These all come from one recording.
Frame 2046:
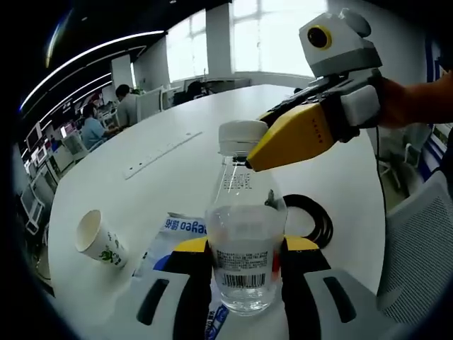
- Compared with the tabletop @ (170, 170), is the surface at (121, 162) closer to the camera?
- no
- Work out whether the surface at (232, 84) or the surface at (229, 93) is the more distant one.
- My answer is the surface at (232, 84).
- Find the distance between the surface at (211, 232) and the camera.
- Depth: 8.7 cm.
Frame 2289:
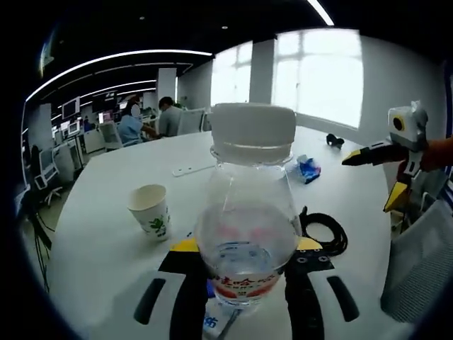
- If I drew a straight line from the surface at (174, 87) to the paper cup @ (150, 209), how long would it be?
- About 595.7 cm, straight-line.
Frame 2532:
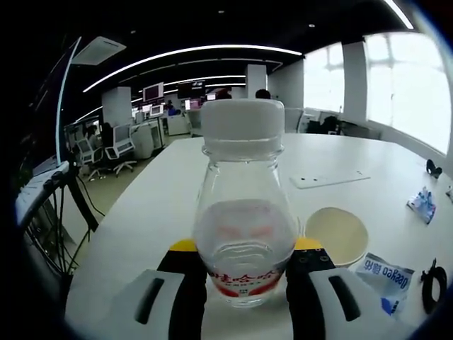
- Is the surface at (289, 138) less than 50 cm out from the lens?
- no
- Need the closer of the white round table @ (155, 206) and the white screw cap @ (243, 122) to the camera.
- Going with the white screw cap.
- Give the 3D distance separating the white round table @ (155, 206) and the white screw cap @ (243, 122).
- About 29.6 cm apart.
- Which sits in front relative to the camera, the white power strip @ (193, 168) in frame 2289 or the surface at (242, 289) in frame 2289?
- The surface at (242, 289) in frame 2289, I think.
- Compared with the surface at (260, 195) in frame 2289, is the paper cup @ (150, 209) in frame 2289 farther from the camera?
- yes
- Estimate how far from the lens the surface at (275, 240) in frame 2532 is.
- Roughly 6.5 cm from the viewpoint.
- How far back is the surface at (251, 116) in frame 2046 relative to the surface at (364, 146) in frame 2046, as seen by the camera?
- 20.3 cm more distance.
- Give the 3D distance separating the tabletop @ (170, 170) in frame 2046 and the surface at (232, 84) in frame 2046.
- About 223.3 cm apart.
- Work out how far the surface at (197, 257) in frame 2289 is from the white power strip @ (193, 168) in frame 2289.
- Close to 42.9 cm.
